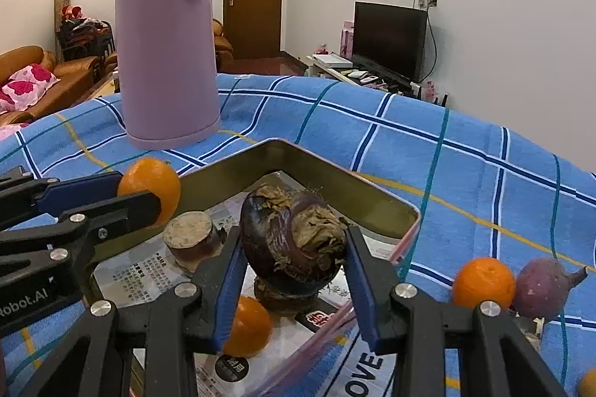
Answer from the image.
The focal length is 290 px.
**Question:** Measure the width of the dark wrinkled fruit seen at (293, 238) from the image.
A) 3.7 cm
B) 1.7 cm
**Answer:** A

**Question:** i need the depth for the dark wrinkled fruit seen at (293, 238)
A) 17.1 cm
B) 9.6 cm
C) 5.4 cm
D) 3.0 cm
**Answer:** B

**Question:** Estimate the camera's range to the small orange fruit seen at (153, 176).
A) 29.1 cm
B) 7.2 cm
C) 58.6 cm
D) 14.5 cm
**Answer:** D

